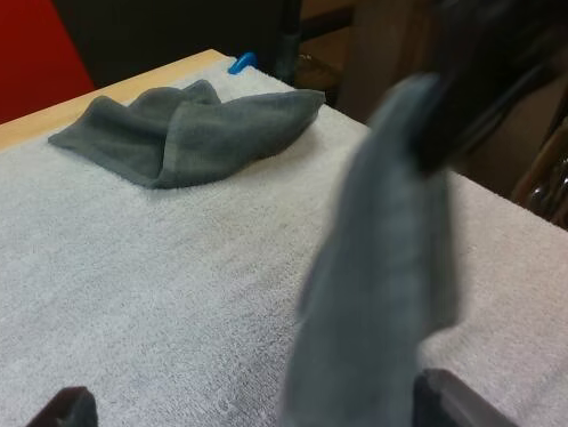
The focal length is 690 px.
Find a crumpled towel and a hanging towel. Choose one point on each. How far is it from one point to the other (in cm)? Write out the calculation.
Crumpled towel: pixel (181, 131), depth ≈ 67.9 cm
Hanging towel: pixel (380, 267), depth ≈ 29.9 cm
Difference in the image plane ≈ 13.0 cm
Depth difference = 67.9 - 29.9 = 38.0 cm
Distance = √(difference in the image plane² + depth difference²) = √(13.0² + 38.0²) = 40.2 cm
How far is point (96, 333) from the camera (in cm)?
51.6
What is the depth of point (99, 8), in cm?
124.3
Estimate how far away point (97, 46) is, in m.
1.28
